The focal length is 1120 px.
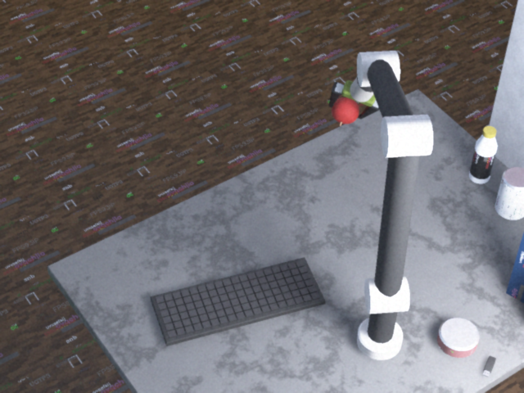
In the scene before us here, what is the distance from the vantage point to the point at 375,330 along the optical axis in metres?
2.306

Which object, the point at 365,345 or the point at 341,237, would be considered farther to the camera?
the point at 341,237

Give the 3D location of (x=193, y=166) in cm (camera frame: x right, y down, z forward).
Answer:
(-24.2, -10.6, 397.1)

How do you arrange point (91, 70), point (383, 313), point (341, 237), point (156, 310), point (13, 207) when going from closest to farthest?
point (383, 313)
point (156, 310)
point (341, 237)
point (13, 207)
point (91, 70)

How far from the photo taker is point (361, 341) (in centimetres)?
233.8

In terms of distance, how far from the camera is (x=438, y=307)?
96.12 inches

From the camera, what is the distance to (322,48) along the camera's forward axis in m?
4.421

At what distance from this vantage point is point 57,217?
3797 mm

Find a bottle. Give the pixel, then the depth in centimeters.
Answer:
(484, 156), 262.8 centimeters

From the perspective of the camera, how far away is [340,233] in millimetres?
2580

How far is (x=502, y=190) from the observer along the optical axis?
257.3 cm

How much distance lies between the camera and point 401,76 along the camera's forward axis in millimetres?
4318

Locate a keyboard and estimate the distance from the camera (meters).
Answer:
[236, 301], 2.421 meters

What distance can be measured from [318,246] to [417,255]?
225 millimetres

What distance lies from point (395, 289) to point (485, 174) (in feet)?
1.924

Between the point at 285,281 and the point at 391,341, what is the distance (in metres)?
0.280

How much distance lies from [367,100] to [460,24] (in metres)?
2.196

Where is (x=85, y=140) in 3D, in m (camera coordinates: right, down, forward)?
(-0.638, -0.203, 4.050)
